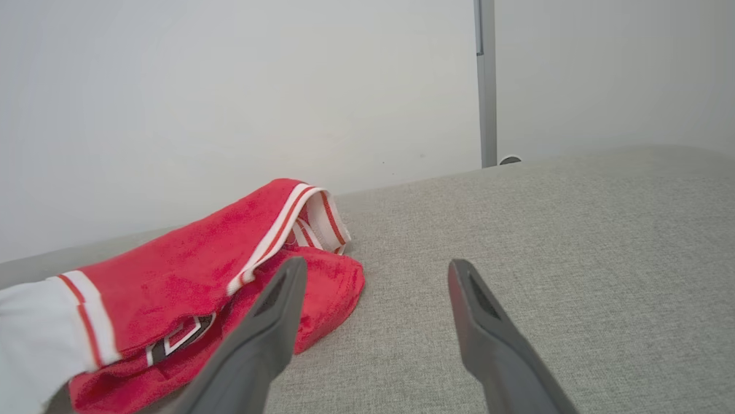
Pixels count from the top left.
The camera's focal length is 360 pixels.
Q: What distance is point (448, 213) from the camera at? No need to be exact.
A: About 0.32 m.
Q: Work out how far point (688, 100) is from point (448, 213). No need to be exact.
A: Somewhere around 0.52 m.
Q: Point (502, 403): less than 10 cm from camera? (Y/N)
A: Y
